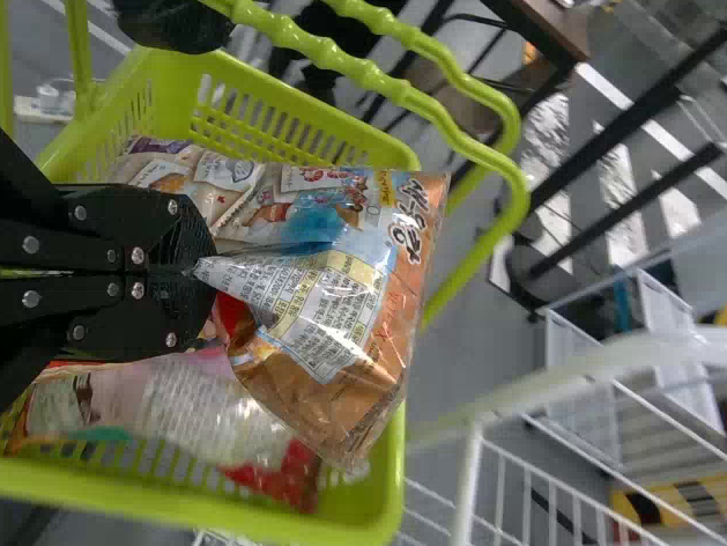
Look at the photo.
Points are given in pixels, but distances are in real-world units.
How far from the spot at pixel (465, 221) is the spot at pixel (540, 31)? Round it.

4 feet

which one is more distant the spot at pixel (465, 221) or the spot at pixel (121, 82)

the spot at pixel (465, 221)

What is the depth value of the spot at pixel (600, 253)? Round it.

9 feet

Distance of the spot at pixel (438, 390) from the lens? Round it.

5 feet

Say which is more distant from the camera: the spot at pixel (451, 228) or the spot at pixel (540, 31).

the spot at pixel (451, 228)

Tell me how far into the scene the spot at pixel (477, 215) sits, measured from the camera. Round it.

7 feet

